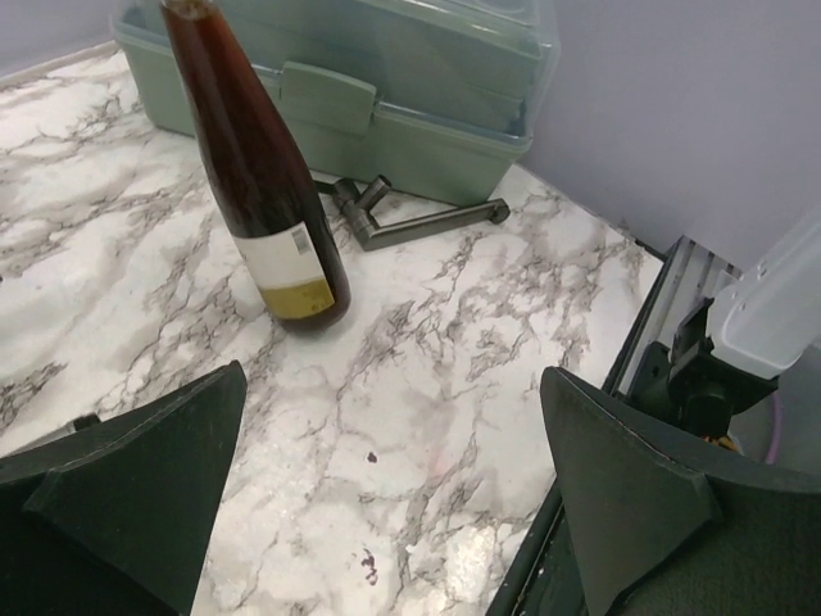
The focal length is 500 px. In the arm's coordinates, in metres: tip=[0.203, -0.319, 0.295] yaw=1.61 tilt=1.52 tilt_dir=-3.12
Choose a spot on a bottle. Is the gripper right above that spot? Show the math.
Bottle: at (266, 195)
Going straight down, the gripper lands at: (311, 561)
Error right in the picture ≈ -0.070 m
Error up in the picture ≈ 0.209 m
Picture right, in the arm's axes = (cos(yaw), sin(yaw)) = (cos(1.61), sin(1.61)) = (-0.039, 0.999)
Picture up, in the arm's axes = (-sin(yaw), cos(yaw)) = (-0.999, -0.039)
Move = error right × picture right + error up × picture up = -0.070 × (-0.039, 0.999) + 0.209 × (-0.999, -0.039) = (-0.206, -0.078) m
Target = tip + move = (0.203, -0.319) + (-0.206, -0.078) = (-0.003, -0.397) m
Distance to move = √((-0.206)² + (-0.078)²) = 0.220 m
Lined up (within 0.02 m)? 0.220 ≥ 0.02, so no
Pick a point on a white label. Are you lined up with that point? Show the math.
White label: at (284, 262)
Going straight down, the gripper lands at: (311, 561)
Error right in the picture ≈ -0.053 m
Error up in the picture ≈ 0.191 m
Picture right, in the arm's axes = (cos(yaw), sin(yaw)) = (cos(1.61), sin(1.61)) = (-0.039, 0.999)
Picture up, in the arm's axes = (-sin(yaw), cos(yaw)) = (-0.999, -0.039)
Move = error right × picture right + error up × picture up = -0.053 × (-0.039, 0.999) + 0.191 × (-0.999, -0.039) = (-0.189, -0.060) m
Target = tip + move = (0.203, -0.319) + (-0.189, -0.060) = (0.014, -0.379) m
Distance to move = √((-0.189)² + (-0.060)²) = 0.198 m
Lined up (within 0.02 m)? 0.198 ≥ 0.02, so no
